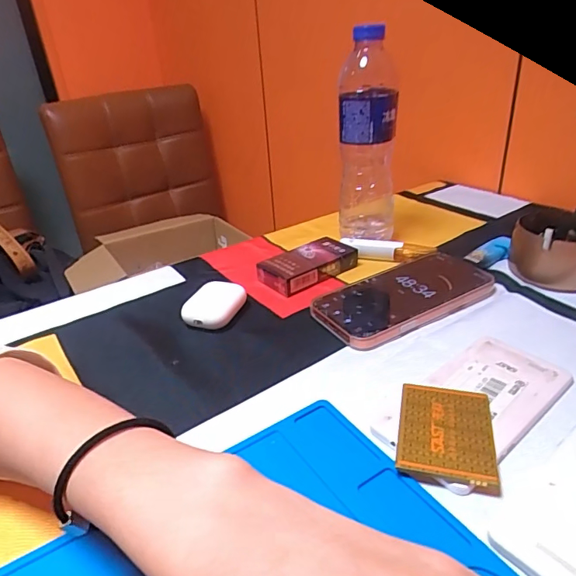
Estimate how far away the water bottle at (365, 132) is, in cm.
51.4
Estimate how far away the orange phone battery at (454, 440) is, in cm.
29.4
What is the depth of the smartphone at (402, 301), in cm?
43.9
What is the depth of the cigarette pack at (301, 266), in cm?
50.1
